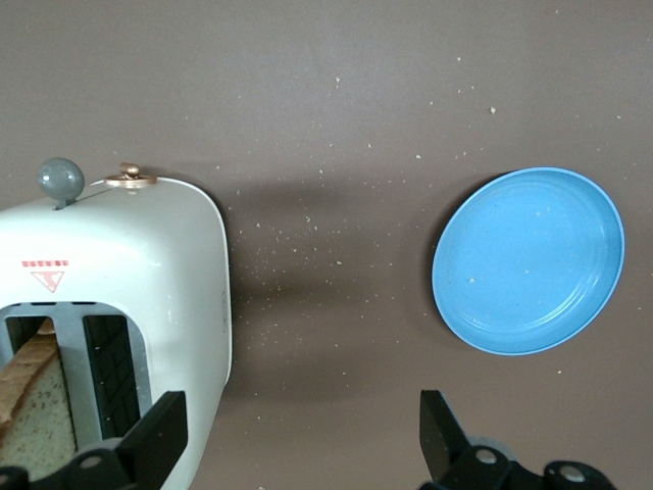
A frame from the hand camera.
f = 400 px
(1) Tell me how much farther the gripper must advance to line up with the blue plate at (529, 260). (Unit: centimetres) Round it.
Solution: 25 cm.
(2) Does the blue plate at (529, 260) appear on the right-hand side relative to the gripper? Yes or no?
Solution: Yes.
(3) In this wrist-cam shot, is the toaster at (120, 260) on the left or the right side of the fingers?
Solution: Left.
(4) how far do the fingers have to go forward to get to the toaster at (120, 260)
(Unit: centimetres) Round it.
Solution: 6 cm.
